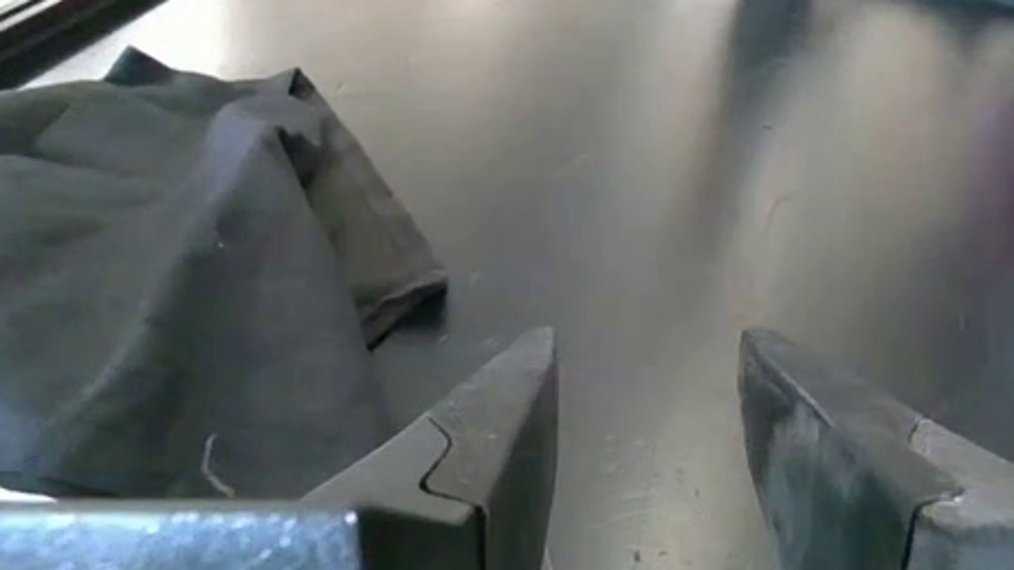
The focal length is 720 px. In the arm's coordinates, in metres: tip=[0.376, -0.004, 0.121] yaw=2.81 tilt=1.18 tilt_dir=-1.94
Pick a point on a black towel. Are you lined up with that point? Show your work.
Black towel: pixel (126, 256)
Spot straight below the gripper: below the picture
Error right in the picture ≈ -0.157 m
Error up in the picture ≈ 0.100 m
Picture right, in the arm's axes = (cos(yaw), sin(yaw)) = (cos(2.81), sin(2.81)) = (-0.946, 0.326)
Picture up, in the arm's axes = (-sin(yaw), cos(yaw)) = (-0.326, -0.946)
Move = error right * picture right + error up * picture up = -0.157 * (-0.946, 0.326) + 0.100 * (-0.326, -0.946) = (0.116, -0.146) m
New position = tip + move = (0.376, -0.004) + (0.116, -0.146) = (0.492, -0.150) m
Distance to move = sqrt(0.116^2 + (-0.146)^2) = 0.186 m
Lined up (within 0.02 m)? 0.186 >= 0.02, so no
